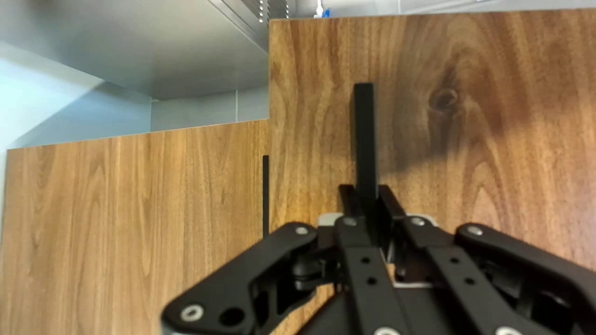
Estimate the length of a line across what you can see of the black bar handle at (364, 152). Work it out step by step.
Real size: about 5.7 cm
Opposite edges: (361, 82), (367, 207)
Size in the image = sqrt((367 - 361)^2 + (207 - 82)^2) = 125 px
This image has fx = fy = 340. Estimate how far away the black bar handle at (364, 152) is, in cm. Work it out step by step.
Distance from the camera = focal length * real size / size in the image = 340 * 5.7 / 125 = 15.5 cm
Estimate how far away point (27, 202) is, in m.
0.57
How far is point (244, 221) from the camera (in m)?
0.43
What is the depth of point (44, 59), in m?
0.69
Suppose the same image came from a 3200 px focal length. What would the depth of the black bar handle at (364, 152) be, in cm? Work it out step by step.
Distance from the camera = focal length * real size / size in the image = 3200 * 5.7 / 125 = 145.9 cm
